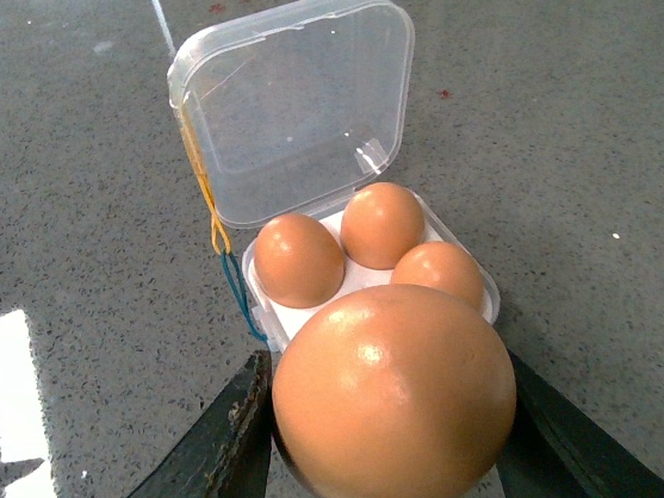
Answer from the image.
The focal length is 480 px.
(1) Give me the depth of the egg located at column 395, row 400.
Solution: Approximately 7.2 cm
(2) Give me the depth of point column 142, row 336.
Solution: Approximately 25.3 cm
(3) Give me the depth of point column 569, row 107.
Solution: Approximately 35.8 cm
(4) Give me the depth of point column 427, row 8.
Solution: Approximately 47.4 cm
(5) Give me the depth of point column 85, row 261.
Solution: Approximately 28.8 cm
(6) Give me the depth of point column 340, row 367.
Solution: Approximately 7.6 cm
